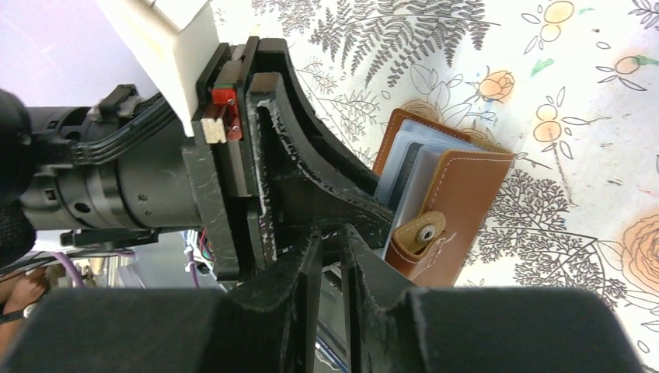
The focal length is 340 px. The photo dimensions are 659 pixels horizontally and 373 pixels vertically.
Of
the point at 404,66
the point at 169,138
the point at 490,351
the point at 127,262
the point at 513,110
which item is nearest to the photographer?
the point at 490,351

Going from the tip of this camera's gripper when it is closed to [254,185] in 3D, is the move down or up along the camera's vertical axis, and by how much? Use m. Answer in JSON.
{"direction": "up", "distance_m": 0.020}

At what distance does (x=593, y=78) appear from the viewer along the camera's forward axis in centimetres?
16.4

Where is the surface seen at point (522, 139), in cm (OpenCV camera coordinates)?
(10.6, -2.8, 18.7)

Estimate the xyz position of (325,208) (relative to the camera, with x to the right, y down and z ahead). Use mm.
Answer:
(-4, 9, 159)

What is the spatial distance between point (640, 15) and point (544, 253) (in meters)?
0.120

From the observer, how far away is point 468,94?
0.205 m

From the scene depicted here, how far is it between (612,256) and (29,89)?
2.343 feet

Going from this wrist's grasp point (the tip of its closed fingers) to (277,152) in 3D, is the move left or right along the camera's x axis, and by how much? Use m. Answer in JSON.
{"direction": "left", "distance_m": 0.021}

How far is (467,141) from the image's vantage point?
0.193m

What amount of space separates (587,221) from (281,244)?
0.154 m

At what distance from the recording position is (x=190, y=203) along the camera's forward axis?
0.140 meters

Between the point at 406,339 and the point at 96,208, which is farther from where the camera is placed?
the point at 96,208

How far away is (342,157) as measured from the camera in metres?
0.175

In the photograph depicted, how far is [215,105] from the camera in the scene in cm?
11.4

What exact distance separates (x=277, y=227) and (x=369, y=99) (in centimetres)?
14.5

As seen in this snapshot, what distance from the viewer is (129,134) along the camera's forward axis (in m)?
0.127

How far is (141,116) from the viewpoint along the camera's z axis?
0.127 meters

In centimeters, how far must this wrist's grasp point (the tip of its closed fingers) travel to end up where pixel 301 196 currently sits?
2.0

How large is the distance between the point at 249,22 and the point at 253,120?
0.990 ft

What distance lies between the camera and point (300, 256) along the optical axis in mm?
105

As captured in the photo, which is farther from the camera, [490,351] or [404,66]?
[404,66]

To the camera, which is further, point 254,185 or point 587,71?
point 587,71

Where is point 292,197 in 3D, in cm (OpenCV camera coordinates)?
(-1.8, 0.3, 15.1)

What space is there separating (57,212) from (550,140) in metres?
0.237

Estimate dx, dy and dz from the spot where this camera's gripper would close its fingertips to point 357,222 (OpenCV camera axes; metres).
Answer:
(0.013, -0.002, 0.018)

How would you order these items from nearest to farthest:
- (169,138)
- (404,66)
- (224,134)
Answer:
(224,134), (169,138), (404,66)
